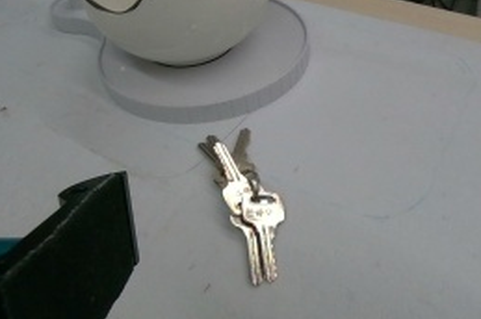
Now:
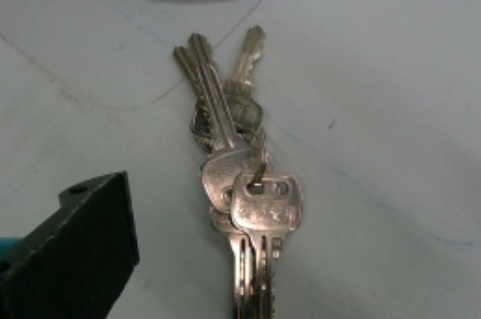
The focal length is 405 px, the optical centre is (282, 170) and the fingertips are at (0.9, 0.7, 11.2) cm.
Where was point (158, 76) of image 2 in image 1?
[190, 158]
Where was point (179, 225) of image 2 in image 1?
[210, 232]
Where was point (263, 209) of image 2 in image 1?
[261, 210]
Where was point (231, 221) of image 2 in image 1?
[242, 220]
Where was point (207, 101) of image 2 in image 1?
[220, 160]
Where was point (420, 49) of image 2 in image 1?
[341, 127]
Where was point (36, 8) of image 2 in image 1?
[112, 134]
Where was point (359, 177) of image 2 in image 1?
[316, 191]
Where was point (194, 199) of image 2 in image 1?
[217, 216]
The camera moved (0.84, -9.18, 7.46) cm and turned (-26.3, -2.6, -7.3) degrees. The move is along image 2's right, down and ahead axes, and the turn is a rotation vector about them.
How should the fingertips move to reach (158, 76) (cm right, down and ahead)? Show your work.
In image 1: (190, 158)
Lens distortion: small
Without the rotation = (190, 158) rotated by (26.3, 2.6, 7.3) degrees = (214, -56)
Disparity in y = -56 - 76 = -132 px
Pixels from centre = -56 - 170 = -226 px
Depth = (focal length * move down - pixels from centre * move ahead) / disparity = (405 * (-9.18) - (-226) * 7.46) / (-132) = (-3717.9 - (-1685.96)) / (-132) = -2031.94 / (-132) = 15.4 cm
Right of the camera = (x - centre x) * depth / focal length = (158 - 282) * 15.4 / 405 = -4.7 cm
Down from the camera = (y - centre y) * depth / focal length = (76 - 170) * 15.4 / 405 = -3.6 cm
From the fingertips = (right, down, depth) - fingertips = (-4.7, -3.6, 15.4) - (0.9, 0.7, 11.2) = (-5.6, -4.3, 4.2) cm
Between the fingers? no
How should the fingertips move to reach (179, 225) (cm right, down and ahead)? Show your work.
In image 1: (210, 232)
Lens distortion: small
Without the rotation = (210, 232) rotated by (26.3, 2.6, 7.3) degrees = (231, 33)
Disparity in y = 33 - 225 = -192 px
Pixels from centre = 33 - 170 = -137 px
Depth = (focal length * move down - pixels from centre * move ahead) / disparity = (405 * (-9.18) - (-137) * 7.46) / (-192) = (-3717.9 - (-1022.02)) / (-192) = -2695.88 / (-192) = 14.0 cm
Right of the camera = (x - centre x) * depth / focal length = (179 - 282) * 14.0 / 405 = -3.6 cm
Down from the camera = (y - centre y) * depth / focal length = (225 - 170) * 14.0 / 405 = 1.9 cm
From the fingertips = (right, down, depth) - fingertips = (-3.6, 1.9, 14.0) - (0.9, 0.7, 11.2) = (-4.5, 1.2, 2.8) cm
Between the fingers? no
